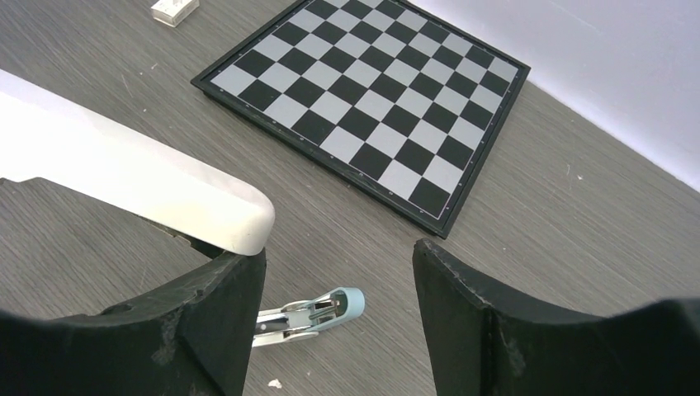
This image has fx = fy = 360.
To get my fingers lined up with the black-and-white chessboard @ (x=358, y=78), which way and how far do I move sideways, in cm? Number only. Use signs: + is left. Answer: -2.0
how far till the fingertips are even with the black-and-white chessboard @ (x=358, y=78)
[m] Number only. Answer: 0.305
